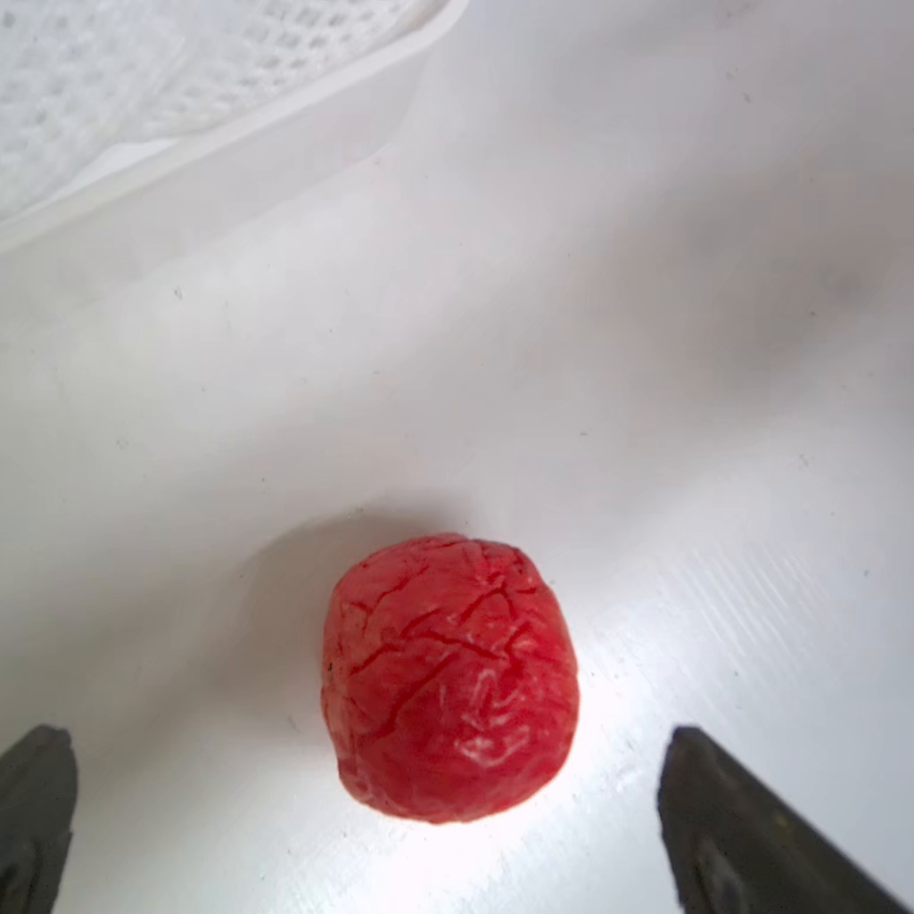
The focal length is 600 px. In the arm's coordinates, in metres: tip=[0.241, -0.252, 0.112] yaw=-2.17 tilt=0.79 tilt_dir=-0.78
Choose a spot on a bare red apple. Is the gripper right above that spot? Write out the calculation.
Bare red apple: pixel (448, 677)
Going straight down, the gripper lands at: (324, 702)
Error right in the image ≈ 0.027 m
Error up in the image ≈ 0.006 m
Image right, in the arm's axes = (cos(yaw), sin(yaw)) = (cos(-2.17), sin(-2.17)) = (-0.564, -0.826)
Image up, in the arm's axes = (-sin(yaw), cos(yaw)) = (0.826, -0.564)
Move = error right · image right + error up · image up = 0.027 · (-0.564, -0.826) + 0.006 · (0.826, -0.564) = (-0.010, -0.026) m
Target = tip + move = (0.241, -0.252) + (-0.010, -0.026) = (0.231, -0.278) m
Distance to move = √((-0.010)² + (-0.026)²) = 0.028 m
Lined up (within 0.02 m)? 0.028 ≥ 0.02, so no
